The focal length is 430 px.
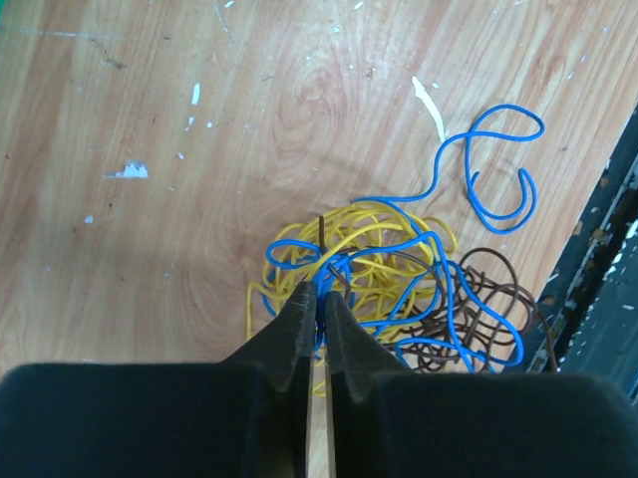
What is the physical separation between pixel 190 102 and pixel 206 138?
16 mm

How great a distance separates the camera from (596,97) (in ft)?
0.73

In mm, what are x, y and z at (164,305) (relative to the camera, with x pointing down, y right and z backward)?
(31, -72, -201)

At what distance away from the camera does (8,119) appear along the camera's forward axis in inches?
6.63

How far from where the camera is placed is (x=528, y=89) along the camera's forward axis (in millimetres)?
212

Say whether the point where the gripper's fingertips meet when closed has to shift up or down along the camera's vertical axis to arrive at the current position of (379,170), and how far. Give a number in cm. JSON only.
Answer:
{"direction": "up", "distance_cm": 5.3}

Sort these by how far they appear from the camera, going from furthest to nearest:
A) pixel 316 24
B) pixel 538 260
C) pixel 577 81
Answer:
pixel 538 260, pixel 577 81, pixel 316 24

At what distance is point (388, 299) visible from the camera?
212mm

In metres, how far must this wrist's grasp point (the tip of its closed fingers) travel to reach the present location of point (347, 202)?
0.07

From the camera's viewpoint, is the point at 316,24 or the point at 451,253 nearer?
the point at 316,24

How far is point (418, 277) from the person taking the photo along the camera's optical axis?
0.21m

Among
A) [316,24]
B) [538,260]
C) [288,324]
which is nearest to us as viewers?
[288,324]

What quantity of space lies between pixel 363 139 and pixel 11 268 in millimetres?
164

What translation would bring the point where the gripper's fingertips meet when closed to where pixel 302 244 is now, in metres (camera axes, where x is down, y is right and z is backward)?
(-0.018, -0.008, -0.047)

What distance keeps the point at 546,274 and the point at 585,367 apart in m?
0.08

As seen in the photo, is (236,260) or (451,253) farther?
(451,253)

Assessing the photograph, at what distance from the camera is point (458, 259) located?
229mm

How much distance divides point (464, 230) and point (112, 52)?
0.594 ft

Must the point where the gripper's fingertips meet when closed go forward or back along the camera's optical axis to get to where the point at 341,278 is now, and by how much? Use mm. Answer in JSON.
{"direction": "forward", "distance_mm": 37}

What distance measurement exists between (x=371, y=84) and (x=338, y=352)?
5.61 inches

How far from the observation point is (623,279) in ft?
0.85

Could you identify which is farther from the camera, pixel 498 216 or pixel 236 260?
pixel 498 216

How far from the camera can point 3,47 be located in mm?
162

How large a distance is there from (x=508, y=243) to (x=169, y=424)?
0.23 metres

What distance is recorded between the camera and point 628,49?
0.22 metres

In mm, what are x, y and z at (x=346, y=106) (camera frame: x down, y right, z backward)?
(-60, 12, -195)

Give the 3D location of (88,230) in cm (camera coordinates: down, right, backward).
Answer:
(-0.4, -9.9, -18.5)
